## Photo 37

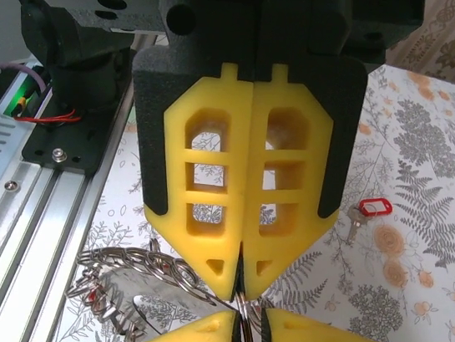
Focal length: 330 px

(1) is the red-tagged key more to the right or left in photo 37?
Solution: right
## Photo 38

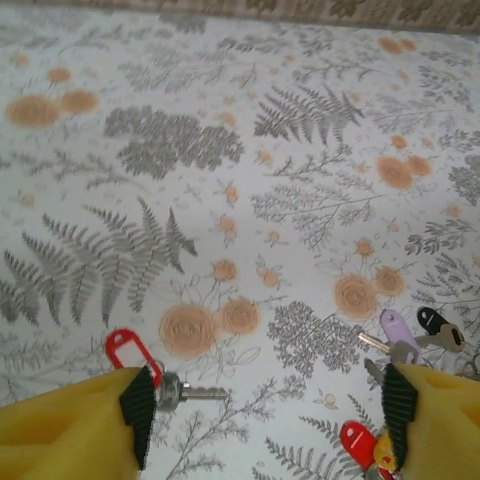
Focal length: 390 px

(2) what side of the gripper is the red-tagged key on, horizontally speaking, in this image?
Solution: right
